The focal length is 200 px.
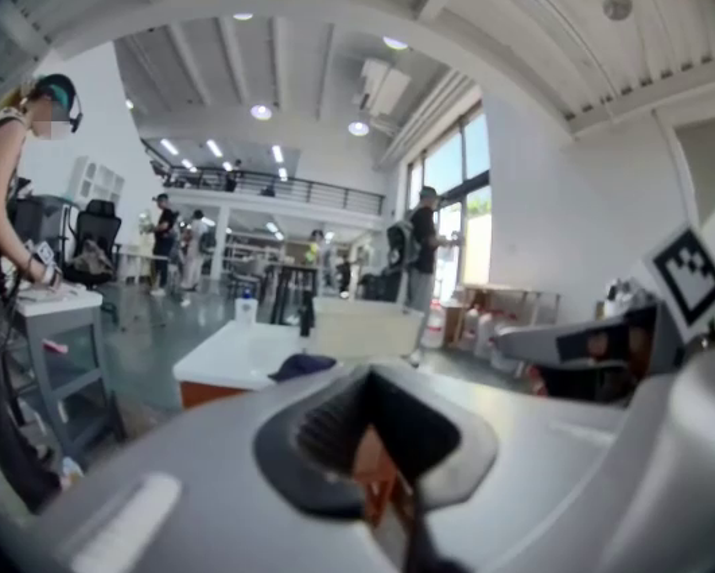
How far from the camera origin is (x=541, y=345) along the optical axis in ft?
0.369

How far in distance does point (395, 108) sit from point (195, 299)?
6471 mm

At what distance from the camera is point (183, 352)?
1215 millimetres

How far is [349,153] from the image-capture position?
6.086m

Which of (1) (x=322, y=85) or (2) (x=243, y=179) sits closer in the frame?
(1) (x=322, y=85)

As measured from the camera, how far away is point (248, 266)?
3130mm

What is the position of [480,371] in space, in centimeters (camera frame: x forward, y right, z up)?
(157.0, 106.7, -76.9)

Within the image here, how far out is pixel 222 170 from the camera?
5.329m

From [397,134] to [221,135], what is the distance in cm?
556.2

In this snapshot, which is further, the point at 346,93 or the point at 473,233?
the point at 346,93

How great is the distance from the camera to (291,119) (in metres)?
5.264

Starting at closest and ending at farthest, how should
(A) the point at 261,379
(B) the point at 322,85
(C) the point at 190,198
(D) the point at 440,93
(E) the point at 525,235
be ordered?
(A) the point at 261,379
(E) the point at 525,235
(D) the point at 440,93
(B) the point at 322,85
(C) the point at 190,198

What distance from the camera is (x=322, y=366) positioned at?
0.435 meters

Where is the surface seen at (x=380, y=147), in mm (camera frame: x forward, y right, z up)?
(6270, 796, 4969)

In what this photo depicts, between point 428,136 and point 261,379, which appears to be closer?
point 261,379

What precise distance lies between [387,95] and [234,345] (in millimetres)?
5580

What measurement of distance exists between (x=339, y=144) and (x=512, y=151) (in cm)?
569.4

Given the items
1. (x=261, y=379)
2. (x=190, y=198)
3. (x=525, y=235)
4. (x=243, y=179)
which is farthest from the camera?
(x=243, y=179)

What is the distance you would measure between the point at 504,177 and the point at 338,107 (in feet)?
17.808

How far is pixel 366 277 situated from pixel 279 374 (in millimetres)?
5652

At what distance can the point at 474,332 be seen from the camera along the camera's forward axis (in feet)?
6.887

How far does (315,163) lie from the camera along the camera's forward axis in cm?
590.5

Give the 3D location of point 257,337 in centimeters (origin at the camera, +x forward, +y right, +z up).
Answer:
(65.8, -34.1, -17.9)
